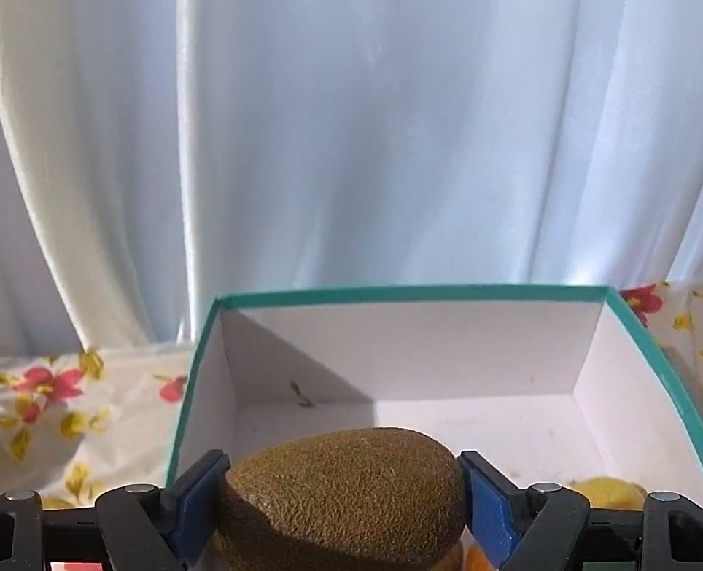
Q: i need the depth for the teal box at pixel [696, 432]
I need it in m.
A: 0.261 metres
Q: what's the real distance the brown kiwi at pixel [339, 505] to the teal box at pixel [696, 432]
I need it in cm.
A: 25.4 centimetres
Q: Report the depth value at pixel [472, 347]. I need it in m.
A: 0.400 metres
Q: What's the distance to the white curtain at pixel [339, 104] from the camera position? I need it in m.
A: 0.387 metres
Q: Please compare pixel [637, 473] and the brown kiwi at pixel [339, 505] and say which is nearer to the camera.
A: the brown kiwi at pixel [339, 505]
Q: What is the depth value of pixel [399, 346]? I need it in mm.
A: 398 millimetres
